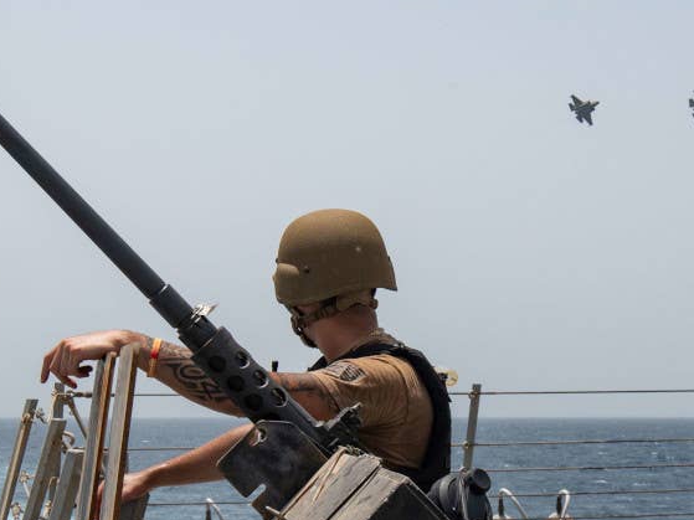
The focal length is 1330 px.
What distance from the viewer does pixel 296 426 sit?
2607 millimetres

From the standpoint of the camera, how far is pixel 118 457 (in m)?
2.41

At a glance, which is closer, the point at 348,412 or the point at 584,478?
the point at 348,412

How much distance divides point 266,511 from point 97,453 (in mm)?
362

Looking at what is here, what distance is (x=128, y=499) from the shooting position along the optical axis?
313 centimetres

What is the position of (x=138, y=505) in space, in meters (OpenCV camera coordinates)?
(-0.64, 0.75, 4.07)

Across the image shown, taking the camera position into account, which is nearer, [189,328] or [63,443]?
[189,328]

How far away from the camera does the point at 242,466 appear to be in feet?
8.42

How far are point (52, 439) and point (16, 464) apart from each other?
2852mm

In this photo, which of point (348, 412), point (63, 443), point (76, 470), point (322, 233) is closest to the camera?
point (348, 412)

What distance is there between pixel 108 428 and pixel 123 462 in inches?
6.6

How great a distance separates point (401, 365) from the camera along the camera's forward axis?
2958mm

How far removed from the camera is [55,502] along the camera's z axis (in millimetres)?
3968

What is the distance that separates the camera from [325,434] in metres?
2.65

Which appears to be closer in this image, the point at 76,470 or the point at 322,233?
the point at 322,233

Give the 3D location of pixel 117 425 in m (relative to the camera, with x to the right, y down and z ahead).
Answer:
(-0.42, 0.30, 2.43)

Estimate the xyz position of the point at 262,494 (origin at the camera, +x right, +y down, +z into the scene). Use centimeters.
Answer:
(-17, 48, 273)

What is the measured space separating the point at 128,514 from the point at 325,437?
1.43 metres

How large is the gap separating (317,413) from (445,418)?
1.14 ft

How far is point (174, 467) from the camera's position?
3.02 meters

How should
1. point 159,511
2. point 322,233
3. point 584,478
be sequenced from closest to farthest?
point 322,233 → point 159,511 → point 584,478

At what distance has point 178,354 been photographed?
2.88 meters

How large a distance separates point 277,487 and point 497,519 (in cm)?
1290
